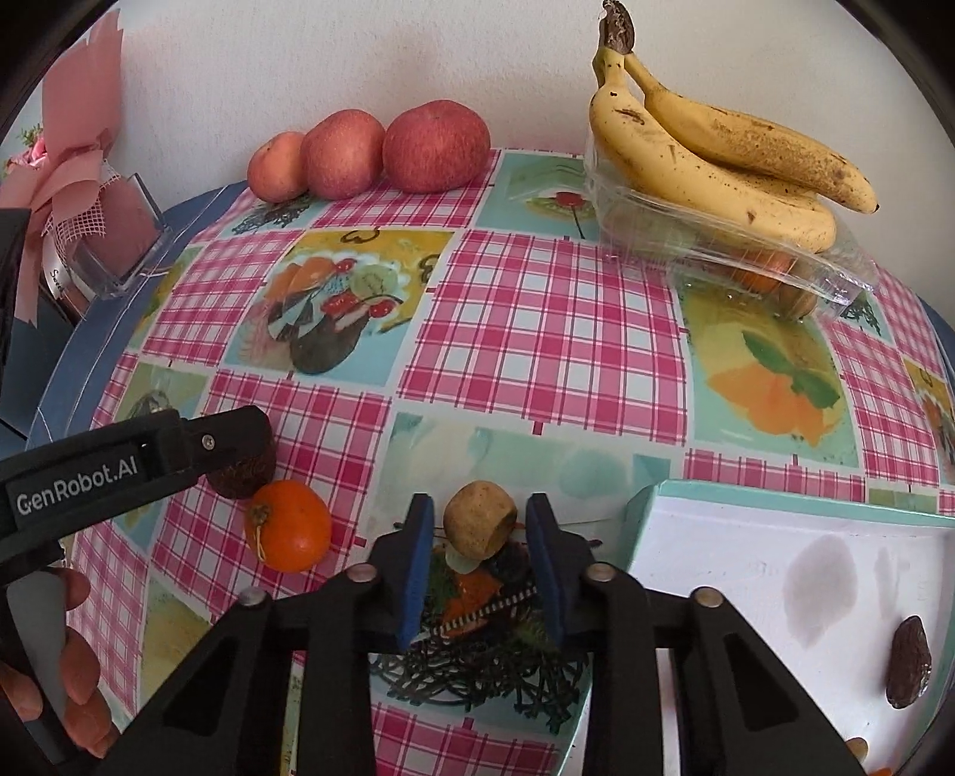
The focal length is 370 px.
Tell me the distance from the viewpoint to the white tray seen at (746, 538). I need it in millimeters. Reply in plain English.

From where the picture was taken, the white tray seen at (746, 538) is about 109 millimeters away.

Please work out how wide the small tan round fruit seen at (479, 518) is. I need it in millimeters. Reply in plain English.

To grasp the small tan round fruit seen at (479, 518), the gripper must open about 26 millimeters.

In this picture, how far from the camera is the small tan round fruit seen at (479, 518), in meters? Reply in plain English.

The camera sees the small tan round fruit seen at (479, 518) at a depth of 0.113 meters.

